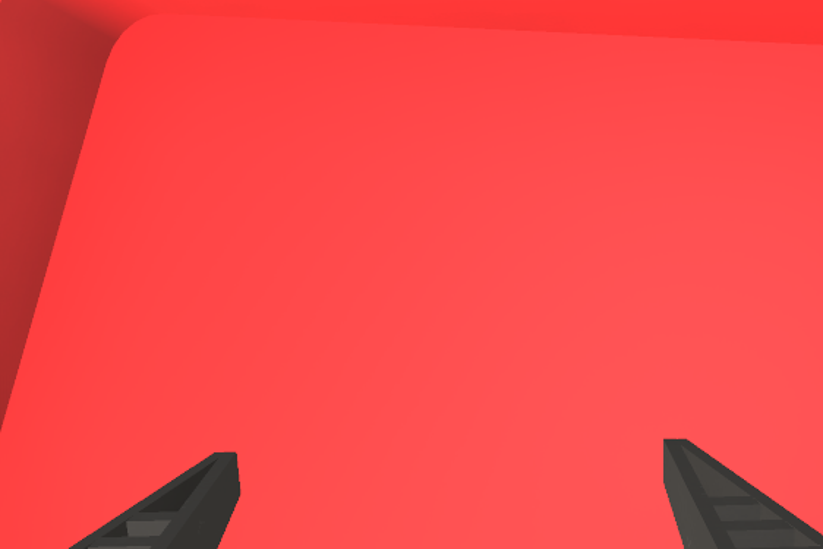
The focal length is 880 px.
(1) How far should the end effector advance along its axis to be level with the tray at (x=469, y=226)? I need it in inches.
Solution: 2.3 inches
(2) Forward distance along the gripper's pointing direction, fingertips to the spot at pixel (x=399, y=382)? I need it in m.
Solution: 0.047 meters
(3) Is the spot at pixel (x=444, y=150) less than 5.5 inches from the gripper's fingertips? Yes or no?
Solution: yes
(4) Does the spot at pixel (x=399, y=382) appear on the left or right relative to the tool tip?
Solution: left
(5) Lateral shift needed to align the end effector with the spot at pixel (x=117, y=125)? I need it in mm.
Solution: 98 millimeters to the left
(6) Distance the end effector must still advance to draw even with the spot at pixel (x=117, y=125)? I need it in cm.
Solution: 10.5 centimeters
